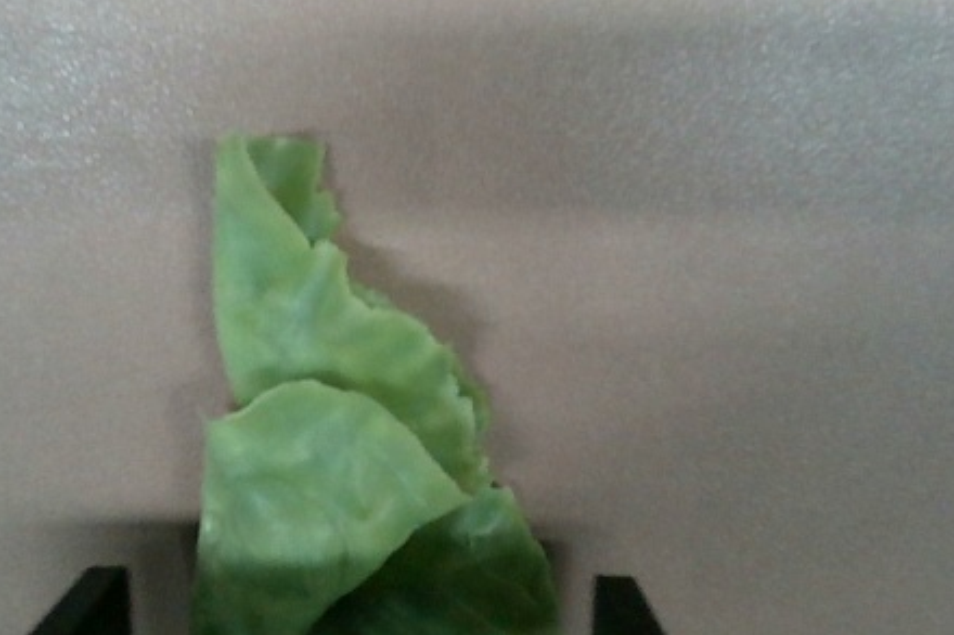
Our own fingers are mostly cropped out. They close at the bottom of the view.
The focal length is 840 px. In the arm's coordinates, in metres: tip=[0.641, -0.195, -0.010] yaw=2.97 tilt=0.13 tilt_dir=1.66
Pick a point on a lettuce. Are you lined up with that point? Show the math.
Lettuce: pixel (376, 607)
Where the gripper would land: (361, 619)
Gap right in the image ≈ 0.004 m
Gap up in the image ≈ 0.013 m
Image right, in the arm's axes = (cos(yaw), sin(yaw)) = (cos(2.97), sin(2.97)) = (-0.985, 0.171)
Image up, in the arm's axes = (-sin(yaw), cos(yaw)) = (-0.171, -0.985)
Move = gap right × image right + gap up × image up = 0.004 × (-0.985, 0.171) + 0.013 × (-0.171, -0.985) = (-0.006, -0.012) m
New position = tip + move = (0.641, -0.195) + (-0.006, -0.012) = (0.635, -0.207) m
Distance to move = √((-0.006)² + (-0.012)²) = 0.013 m
Lined up (within 0.02 m)? 0.013 < 0.02, so yes
